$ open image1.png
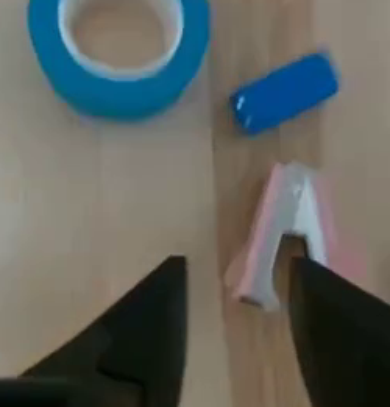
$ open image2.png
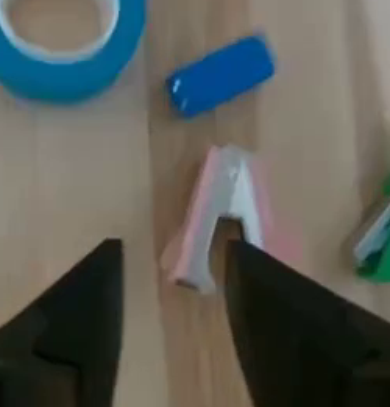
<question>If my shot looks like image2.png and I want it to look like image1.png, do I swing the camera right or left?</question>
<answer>left</answer>
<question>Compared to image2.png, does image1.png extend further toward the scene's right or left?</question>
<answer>left</answer>
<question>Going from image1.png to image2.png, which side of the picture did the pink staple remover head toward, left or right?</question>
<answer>left</answer>
